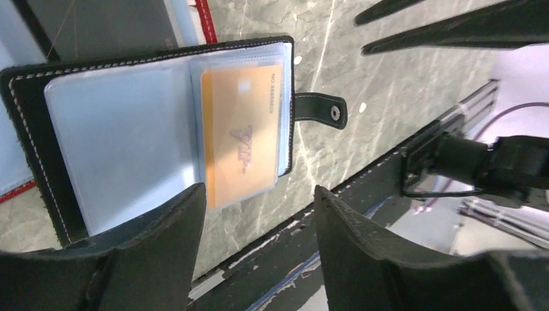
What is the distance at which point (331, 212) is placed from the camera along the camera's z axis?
10.8 centimetres

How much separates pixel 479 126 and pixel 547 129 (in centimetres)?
11.8

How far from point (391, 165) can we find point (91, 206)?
33.8 cm

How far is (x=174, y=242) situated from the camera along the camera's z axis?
3.99 inches

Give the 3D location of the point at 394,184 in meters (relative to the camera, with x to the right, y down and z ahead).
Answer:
(0.162, 0.039, 0.404)

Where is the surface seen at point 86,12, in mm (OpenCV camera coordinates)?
(-75, -57, 118)

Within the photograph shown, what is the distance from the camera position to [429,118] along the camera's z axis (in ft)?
1.402

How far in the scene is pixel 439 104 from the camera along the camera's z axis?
436 mm

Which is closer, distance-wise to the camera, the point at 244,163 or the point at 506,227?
the point at 244,163

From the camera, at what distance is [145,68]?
0.133 metres

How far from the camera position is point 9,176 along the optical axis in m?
0.117

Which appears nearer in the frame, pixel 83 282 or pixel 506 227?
pixel 83 282

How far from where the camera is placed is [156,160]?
155 millimetres

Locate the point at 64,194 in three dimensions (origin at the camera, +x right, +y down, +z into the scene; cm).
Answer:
(-9.1, 1.7, 12.8)

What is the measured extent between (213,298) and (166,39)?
0.192 metres

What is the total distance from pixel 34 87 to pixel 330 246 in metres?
0.121

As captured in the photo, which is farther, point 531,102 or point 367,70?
point 531,102

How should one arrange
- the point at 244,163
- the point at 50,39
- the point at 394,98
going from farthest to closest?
the point at 394,98 → the point at 244,163 → the point at 50,39

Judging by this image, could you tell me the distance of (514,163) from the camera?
0.363 meters

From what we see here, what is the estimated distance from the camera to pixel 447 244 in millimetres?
766

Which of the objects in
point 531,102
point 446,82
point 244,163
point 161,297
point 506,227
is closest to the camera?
point 161,297

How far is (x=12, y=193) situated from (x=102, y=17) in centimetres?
8.3

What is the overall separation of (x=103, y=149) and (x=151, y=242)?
7.0cm
